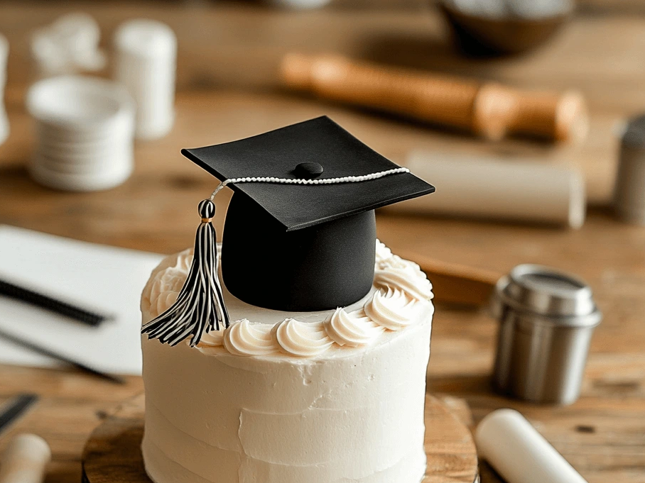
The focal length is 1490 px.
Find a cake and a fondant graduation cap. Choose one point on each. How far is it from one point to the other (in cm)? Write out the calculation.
Cake: pixel (289, 364), depth ≈ 73.4 cm
Fondant graduation cap: pixel (287, 225), depth ≈ 71.6 cm
Gap in the image plane ≈ 6.7 cm
Depth gap = 73.4 - 71.6 = 1.8 cm
Straight-line distance = sqrt(gap in the image plane^2 + depth gap^2) = sqrt(6.7^2 + 1.8^2) = 6.9 cm
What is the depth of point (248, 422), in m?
0.75
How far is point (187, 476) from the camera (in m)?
0.79
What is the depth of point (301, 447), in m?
0.76
